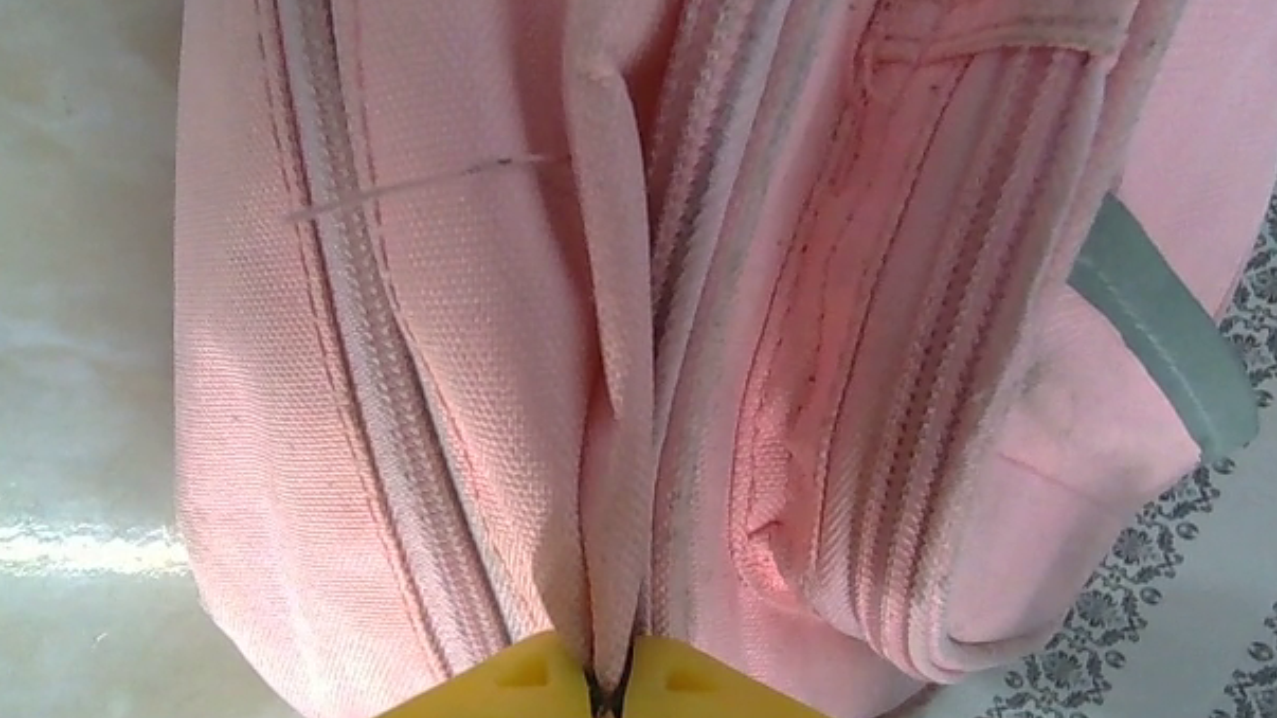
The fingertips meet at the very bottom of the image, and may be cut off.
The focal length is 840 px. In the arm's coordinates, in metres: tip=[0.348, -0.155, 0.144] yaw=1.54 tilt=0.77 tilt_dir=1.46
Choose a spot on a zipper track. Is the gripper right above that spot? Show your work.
Zipper track: at (373, 373)
Spot straight below the gripper: (191, 328)
Error right in the image ≈ -0.006 m (measured parallel to the ground, though from here the point appears right of the landing spot)
Error up in the image ≈ 0.028 m (measured parallel to the ground, though from here the point appears below the landing spot)
Image right, in the arm's axes = (cos(yaw), sin(yaw)) = (cos(1.54), sin(1.54)) = (0.031, 1.000)
Image up, in the arm's axes = (-sin(yaw), cos(yaw)) = (-1.000, 0.031)
Move = error right × image right + error up × image up = -0.006 × (0.031, 1.000) + 0.028 × (-1.000, 0.031) = (-0.028, -0.005) m
Goal = tip + move = (0.348, -0.155) + (-0.028, -0.005) = (0.320, -0.160) m
Length of the move = √((-0.028)² + (-0.005)²) = 0.028 m
Lined up (within 0.02 m)? 0.028 ≥ 0.02, so no
